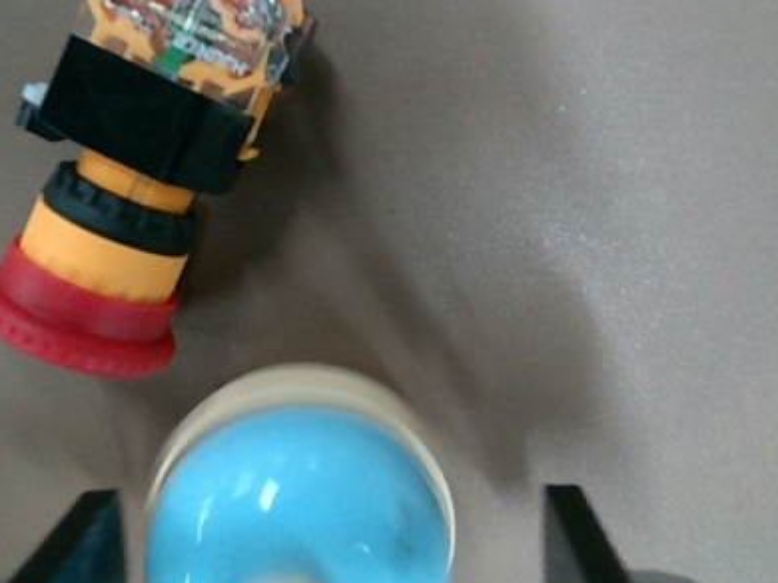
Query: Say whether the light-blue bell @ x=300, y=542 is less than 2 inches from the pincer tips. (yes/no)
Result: Yes
